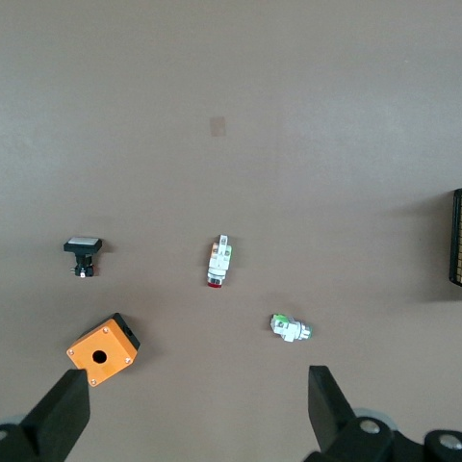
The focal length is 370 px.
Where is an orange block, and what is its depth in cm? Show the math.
Pixel: (107, 350)
Edge pixels: (91, 330), (119, 371)
Apparent span = sqrt((119 - 91)**2 + (371 - 330)**2) = 50 px
Physical span ~ 7.5 cm
Depth = focal length * physical span / apparent span = 370 * 7.5 / 50 = 55.5 cm
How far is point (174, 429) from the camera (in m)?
0.658
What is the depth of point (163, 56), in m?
0.564
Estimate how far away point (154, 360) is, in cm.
63.7
